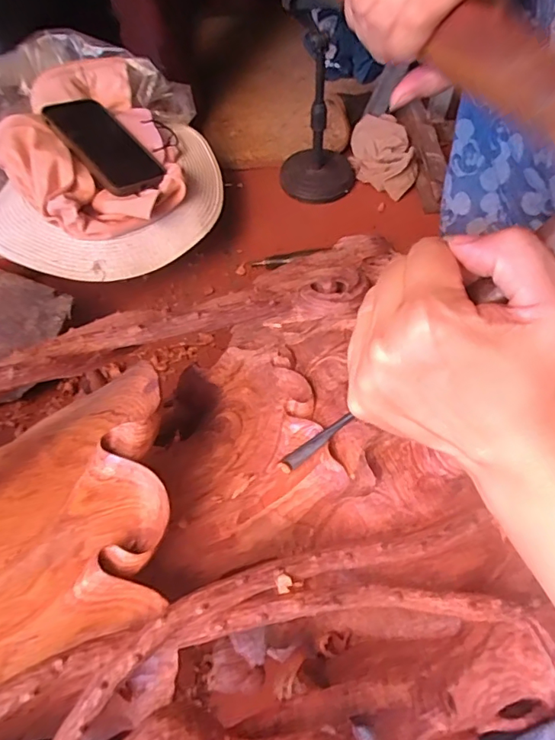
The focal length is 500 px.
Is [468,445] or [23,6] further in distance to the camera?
[23,6]

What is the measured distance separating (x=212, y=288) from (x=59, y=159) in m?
0.229

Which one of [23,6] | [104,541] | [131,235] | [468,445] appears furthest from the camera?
[23,6]

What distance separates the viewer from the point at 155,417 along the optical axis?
269 mm

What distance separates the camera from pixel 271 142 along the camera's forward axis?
78.9 cm

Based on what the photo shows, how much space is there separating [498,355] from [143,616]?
186 mm

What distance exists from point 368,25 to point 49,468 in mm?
286

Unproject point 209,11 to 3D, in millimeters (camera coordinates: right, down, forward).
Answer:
(-146, -766, 1001)

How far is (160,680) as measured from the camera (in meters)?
0.224

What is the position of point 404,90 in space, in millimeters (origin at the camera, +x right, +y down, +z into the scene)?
(74, -163, 278)

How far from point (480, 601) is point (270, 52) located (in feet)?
3.425

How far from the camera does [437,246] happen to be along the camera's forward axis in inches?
8.17

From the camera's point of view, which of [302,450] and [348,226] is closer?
[302,450]

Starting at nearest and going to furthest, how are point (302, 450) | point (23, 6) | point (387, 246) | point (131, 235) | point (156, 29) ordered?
point (302, 450) → point (387, 246) → point (131, 235) → point (156, 29) → point (23, 6)

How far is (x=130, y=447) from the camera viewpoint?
0.853ft

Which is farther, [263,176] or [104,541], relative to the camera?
[263,176]

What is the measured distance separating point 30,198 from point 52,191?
5.9 cm

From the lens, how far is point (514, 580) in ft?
0.874

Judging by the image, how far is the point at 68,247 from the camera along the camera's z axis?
554mm

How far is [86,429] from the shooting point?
28.2 centimetres

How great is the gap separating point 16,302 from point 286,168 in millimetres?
426

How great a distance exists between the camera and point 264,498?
27.9 centimetres

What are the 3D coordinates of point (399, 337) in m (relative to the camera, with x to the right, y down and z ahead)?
(0.047, -0.013, 0.194)
